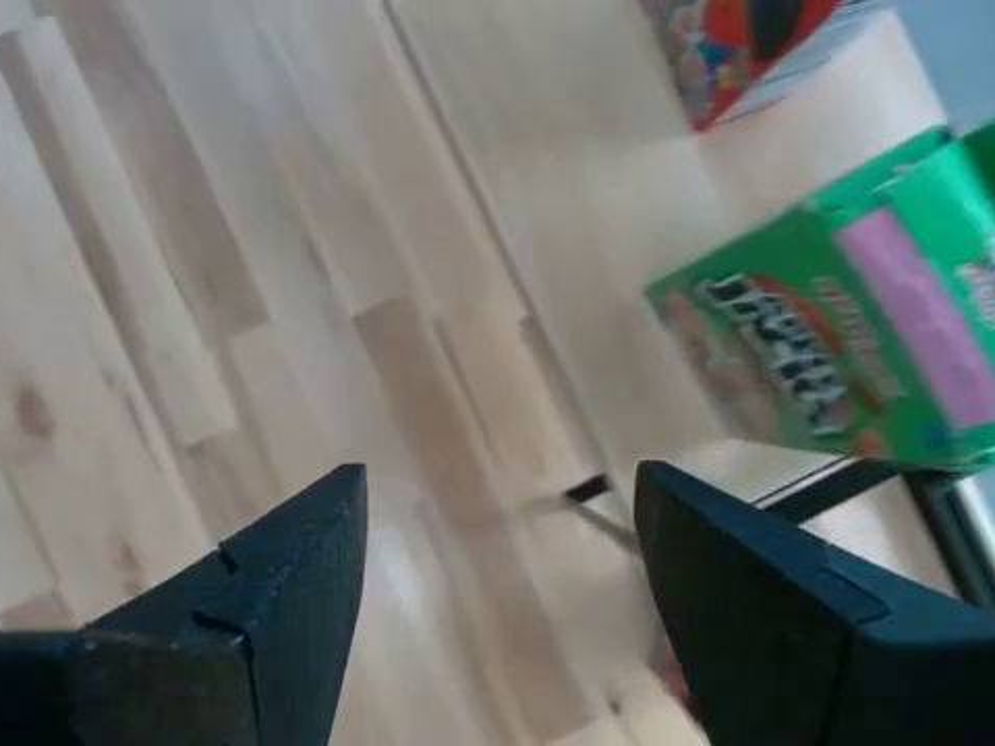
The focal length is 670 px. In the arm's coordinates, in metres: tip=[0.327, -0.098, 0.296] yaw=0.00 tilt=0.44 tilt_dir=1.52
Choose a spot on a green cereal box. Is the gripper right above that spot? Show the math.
Green cereal box: pixel (869, 328)
Where the gripper would land: (451, 445)
Error right in the image ~ 0.092 m
Error up in the image ~ 0.034 m
Image right, in the arm's axes = (cos(yaw), sin(yaw)) = (cos(0.00), sin(0.00)) = (1.000, 0.000)
Image up, in the arm's axes = (-sin(yaw), cos(yaw)) = (0.000, 1.000)
Move = error right * image right + error up * image up = 0.092 * (1.000, 0.000) + 0.034 * (0.000, 1.000) = (0.092, 0.034) m
New position = tip + move = (0.327, -0.098) + (0.092, 0.034) = (0.419, -0.064) m
Length of the move = sqrt(0.092**2 + 0.034**2) = 0.098 m
Lined up (within 0.02 m)? 0.098 >= 0.02, so no
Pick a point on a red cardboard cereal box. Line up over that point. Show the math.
Red cardboard cereal box: pixel (745, 44)
Where the gripper would land: (451, 445)
Error right in the image ~ 0.093 m
Error up in the image ~ 0.140 m
Image right, in the arm's axes = (cos(yaw), sin(yaw)) = (cos(0.00), sin(0.00)) = (1.000, 0.000)
Image up, in the arm's axes = (-sin(yaw), cos(yaw)) = (0.000, 1.000)
Move = error right * image right + error up * image up = 0.093 * (1.000, 0.000) + 0.140 * (0.000, 1.000) = (0.093, 0.140) m
New position = tip + move = (0.327, -0.098) + (0.093, 0.140) = (0.420, 0.042) m
Length of the move = sqrt(0.093**2 + 0.140**2) = 0.168 m
Lined up before the move (within 0.02 m)? 0.168 >= 0.02, so no
